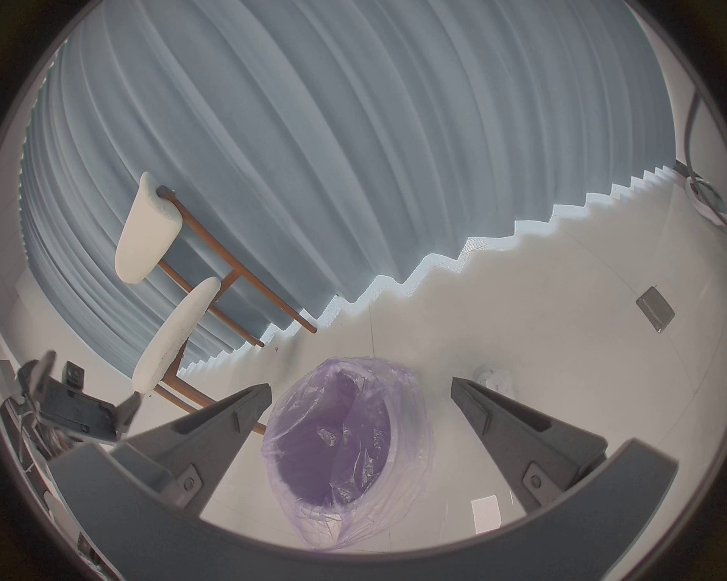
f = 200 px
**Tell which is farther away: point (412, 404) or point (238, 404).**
point (412, 404)

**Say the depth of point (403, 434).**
approx. 20.5 cm

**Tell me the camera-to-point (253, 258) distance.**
approx. 61.6 cm

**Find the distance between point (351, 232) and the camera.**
approx. 65.3 cm

